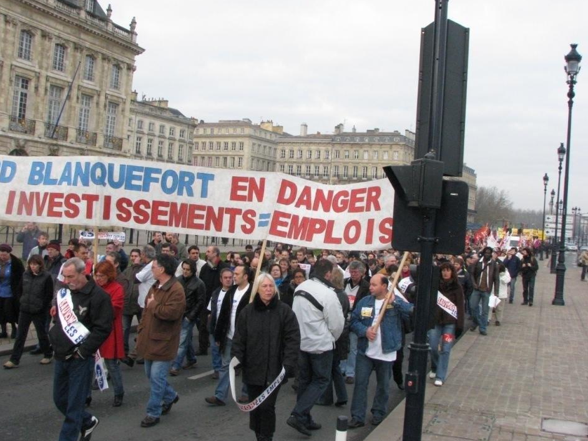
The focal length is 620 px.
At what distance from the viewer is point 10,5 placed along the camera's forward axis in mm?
38777

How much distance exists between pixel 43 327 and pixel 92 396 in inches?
77.0

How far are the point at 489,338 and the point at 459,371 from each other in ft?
12.3

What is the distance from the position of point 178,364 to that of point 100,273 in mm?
2605

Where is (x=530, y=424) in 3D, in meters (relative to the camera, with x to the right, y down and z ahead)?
(2.66, 2.30, 7.03)

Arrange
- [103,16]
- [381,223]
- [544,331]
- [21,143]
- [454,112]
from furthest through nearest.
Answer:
[103,16], [21,143], [544,331], [381,223], [454,112]

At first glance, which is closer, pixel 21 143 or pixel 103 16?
pixel 21 143

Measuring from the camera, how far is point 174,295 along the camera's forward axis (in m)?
6.57

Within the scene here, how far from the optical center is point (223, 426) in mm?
6732

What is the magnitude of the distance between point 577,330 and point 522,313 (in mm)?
3276

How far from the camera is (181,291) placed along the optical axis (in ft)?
21.7

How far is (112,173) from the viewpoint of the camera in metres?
8.59

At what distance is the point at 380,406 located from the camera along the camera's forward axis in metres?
7.15

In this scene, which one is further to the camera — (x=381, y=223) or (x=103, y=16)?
(x=103, y=16)

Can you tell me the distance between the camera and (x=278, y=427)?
6.84 m

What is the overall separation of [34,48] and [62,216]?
123 feet

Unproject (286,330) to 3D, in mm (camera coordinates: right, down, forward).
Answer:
(-67, 1025, 5800)

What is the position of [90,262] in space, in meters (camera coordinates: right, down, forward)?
(-3.35, 0.68, 10.16)

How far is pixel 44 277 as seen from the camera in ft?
29.2

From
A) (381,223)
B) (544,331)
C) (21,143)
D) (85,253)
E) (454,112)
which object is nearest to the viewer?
(454,112)

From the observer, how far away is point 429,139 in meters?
4.78

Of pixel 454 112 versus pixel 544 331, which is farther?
pixel 544 331

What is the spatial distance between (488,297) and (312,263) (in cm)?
408
